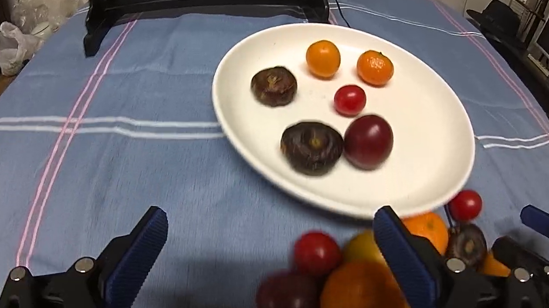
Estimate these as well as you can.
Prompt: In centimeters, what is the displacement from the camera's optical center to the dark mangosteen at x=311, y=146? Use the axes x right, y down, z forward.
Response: (3.0, 0.7, 19.1)

